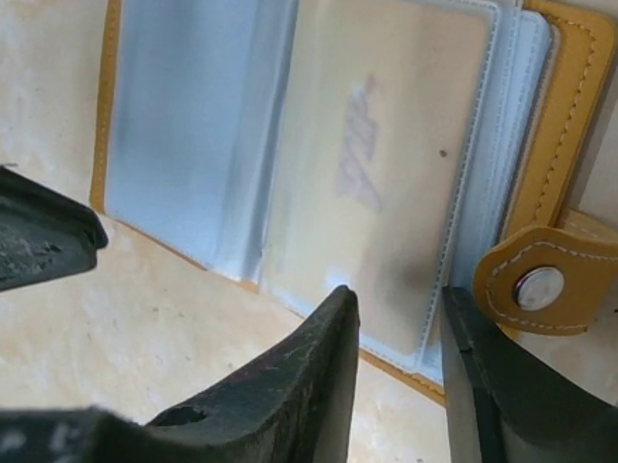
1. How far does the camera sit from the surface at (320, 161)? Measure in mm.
162 mm.
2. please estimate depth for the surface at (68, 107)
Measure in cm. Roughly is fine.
I'd estimate 26 cm.
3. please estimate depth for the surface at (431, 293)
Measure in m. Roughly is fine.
That's 0.15 m.
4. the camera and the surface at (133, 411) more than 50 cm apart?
No.
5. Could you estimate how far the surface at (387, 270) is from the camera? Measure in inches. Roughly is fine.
It's 6 in away.
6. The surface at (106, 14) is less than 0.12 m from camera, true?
No.
